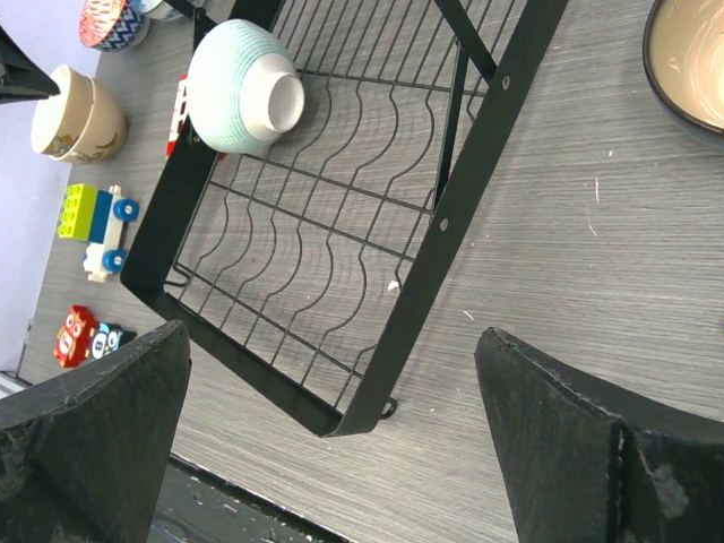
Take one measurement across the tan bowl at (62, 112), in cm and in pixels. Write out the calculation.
True size ≈ 10.8 cm
Opposite edges: (42, 153), (80, 73)
Size in pixels = √((80 - 42)² + (153 - 73)²) = 89 px
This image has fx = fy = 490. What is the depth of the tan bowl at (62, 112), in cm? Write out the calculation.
Distance = focal length · true size / size in pixels = 490 · 10.8 / 89 = 59.5 cm
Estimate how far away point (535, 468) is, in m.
0.106
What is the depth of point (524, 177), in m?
0.334
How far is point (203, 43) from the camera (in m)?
0.384
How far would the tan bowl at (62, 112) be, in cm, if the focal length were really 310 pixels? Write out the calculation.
Distance = focal length · true size / size in pixels = 310 · 10.8 / 89 = 37.6 cm
